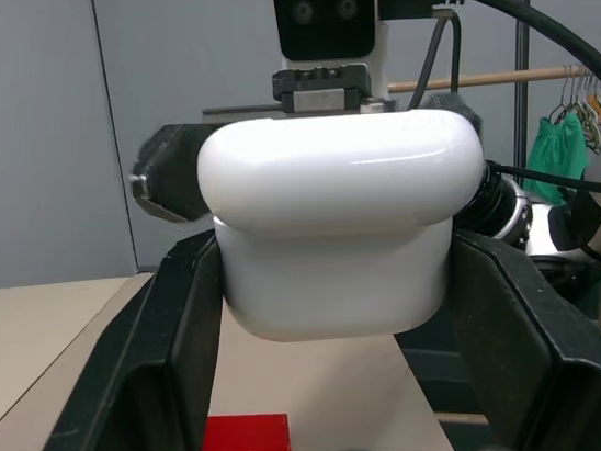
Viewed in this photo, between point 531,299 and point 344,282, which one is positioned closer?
point 531,299

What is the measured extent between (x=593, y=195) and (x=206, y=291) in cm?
29.6

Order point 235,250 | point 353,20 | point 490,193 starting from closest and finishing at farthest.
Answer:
point 235,250 → point 353,20 → point 490,193

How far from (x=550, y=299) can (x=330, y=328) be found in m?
0.043

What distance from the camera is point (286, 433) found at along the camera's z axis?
0.993 ft

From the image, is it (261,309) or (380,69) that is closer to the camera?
(261,309)

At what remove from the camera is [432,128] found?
75 mm

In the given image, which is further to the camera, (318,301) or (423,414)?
(423,414)

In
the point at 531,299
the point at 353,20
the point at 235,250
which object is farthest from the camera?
the point at 353,20

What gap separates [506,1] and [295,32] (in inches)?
3.12

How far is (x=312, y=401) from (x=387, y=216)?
32.8 centimetres

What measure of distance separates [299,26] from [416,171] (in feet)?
0.378

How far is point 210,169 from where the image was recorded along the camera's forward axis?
76 millimetres

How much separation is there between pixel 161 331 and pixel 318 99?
0.354ft

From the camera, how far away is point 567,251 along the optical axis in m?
0.304

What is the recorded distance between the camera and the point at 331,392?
1.234 feet

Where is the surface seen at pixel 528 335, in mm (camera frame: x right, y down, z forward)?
(34, 16, 64)

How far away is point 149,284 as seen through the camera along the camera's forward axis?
76 mm

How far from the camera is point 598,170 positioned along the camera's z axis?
11.70 inches

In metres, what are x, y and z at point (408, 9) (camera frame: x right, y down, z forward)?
(0.042, -0.084, 0.166)

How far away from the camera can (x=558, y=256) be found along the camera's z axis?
12.01 inches

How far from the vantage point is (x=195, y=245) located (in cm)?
9.0

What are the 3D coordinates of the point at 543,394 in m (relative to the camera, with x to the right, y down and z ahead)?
(0.035, 0.024, 0.062)
